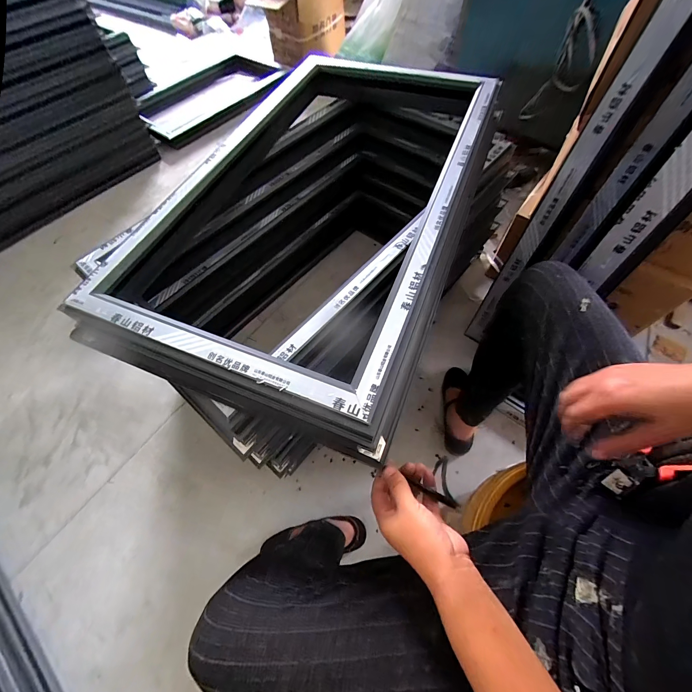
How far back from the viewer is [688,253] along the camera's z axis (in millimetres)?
727

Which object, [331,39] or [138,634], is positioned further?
[331,39]

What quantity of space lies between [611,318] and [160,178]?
1881 mm

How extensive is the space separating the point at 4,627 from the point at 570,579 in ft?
3.64

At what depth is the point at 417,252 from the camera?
470mm

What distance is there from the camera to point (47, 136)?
127.7 centimetres

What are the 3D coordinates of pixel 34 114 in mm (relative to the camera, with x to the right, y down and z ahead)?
(-1230, -914, 1224)

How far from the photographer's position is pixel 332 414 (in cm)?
36.5

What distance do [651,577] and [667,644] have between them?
0.05 metres

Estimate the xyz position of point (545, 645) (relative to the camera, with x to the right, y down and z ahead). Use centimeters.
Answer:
(18.7, 28.0, 29.0)

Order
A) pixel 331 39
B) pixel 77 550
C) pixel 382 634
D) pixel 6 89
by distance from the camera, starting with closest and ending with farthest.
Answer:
pixel 382 634, pixel 77 550, pixel 6 89, pixel 331 39

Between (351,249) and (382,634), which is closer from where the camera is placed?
(382,634)

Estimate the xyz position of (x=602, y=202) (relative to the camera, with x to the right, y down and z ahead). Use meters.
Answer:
(0.562, -0.316, 0.680)

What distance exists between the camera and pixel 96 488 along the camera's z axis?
850mm

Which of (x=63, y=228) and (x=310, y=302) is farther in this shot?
(x=63, y=228)

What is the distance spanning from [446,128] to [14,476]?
151.5 cm

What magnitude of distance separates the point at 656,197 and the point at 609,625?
1.734 feet

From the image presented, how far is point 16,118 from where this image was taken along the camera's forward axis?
1.20 m

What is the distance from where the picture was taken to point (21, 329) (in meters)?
1.05

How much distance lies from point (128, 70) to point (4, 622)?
2.36 meters

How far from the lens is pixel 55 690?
25.43 inches

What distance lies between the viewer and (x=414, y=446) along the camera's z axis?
0.86 m

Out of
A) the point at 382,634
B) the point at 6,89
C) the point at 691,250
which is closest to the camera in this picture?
the point at 382,634
